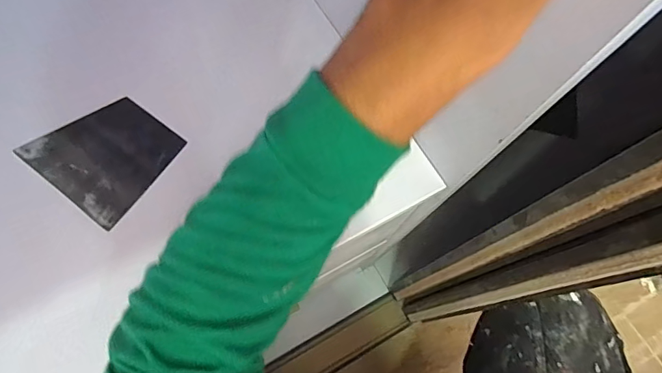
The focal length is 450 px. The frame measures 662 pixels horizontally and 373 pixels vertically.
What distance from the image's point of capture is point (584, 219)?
11.64 inches

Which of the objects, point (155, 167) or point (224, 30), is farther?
point (224, 30)

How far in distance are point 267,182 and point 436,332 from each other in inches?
29.66

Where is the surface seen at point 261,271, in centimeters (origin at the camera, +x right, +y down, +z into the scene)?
(-3.4, 4.0, 21.5)

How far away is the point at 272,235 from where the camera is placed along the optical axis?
0.676ft

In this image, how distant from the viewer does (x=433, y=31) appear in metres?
0.168

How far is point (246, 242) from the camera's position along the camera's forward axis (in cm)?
20.8

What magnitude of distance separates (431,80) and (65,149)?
0.333 meters

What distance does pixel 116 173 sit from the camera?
1.204 feet

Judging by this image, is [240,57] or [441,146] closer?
[441,146]

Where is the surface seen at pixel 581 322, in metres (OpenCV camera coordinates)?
(0.261, 0.141, 0.511)

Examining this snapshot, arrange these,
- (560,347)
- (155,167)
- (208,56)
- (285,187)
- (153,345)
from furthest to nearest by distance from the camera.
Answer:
1. (560,347)
2. (208,56)
3. (155,167)
4. (153,345)
5. (285,187)

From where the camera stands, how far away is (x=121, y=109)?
0.386 metres

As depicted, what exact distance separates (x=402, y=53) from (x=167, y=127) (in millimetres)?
274

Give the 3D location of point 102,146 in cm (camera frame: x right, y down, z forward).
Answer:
(-20.2, -3.5, 37.4)

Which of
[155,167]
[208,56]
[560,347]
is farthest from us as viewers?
[560,347]

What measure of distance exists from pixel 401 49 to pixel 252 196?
9.2 cm

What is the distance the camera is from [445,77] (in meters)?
0.176

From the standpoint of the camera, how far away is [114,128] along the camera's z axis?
0.379 meters

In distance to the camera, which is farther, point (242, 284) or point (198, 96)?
point (198, 96)

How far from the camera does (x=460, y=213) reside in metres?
0.877

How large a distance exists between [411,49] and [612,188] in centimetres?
16.3

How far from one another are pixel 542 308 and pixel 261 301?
400 millimetres
